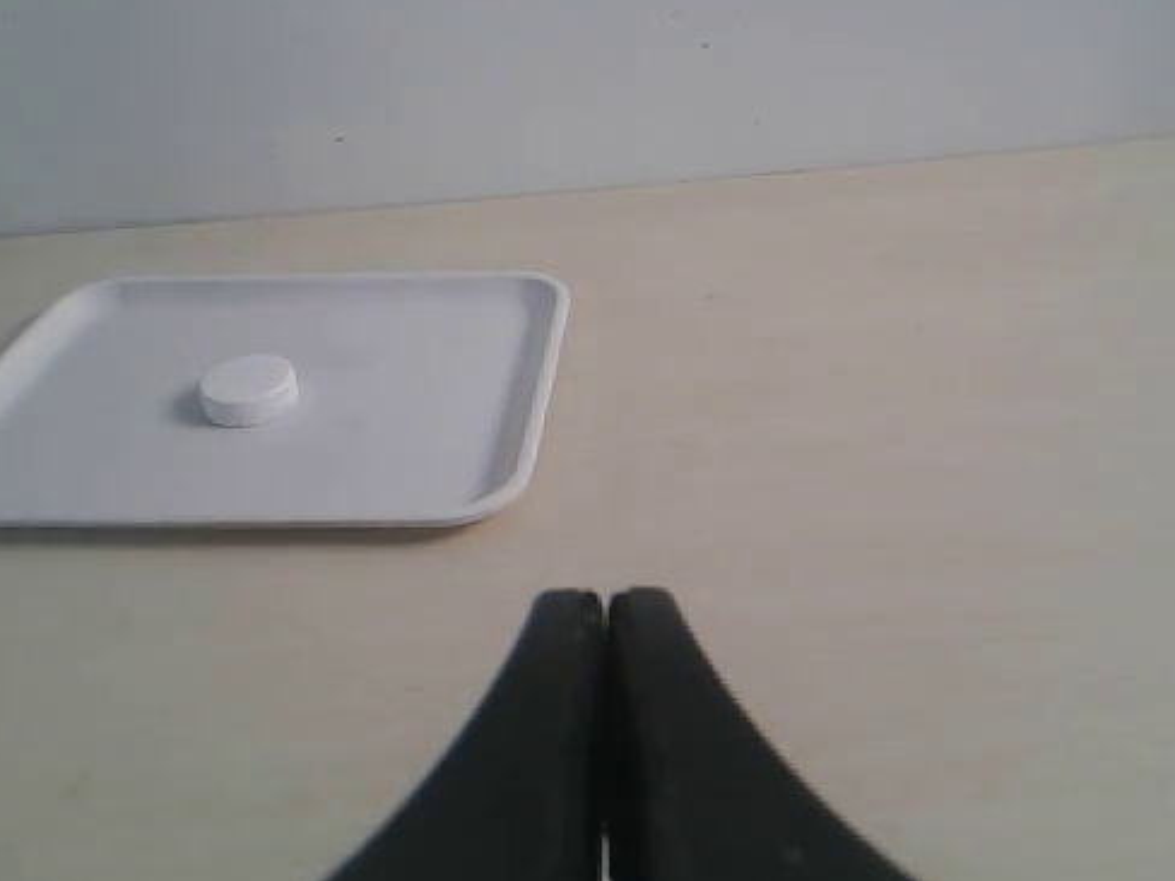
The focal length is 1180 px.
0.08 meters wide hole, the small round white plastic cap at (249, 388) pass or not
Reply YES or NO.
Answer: YES
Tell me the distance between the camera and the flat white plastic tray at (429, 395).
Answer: about 0.51 meters
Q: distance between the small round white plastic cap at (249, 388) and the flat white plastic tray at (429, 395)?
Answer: about 0.08 meters
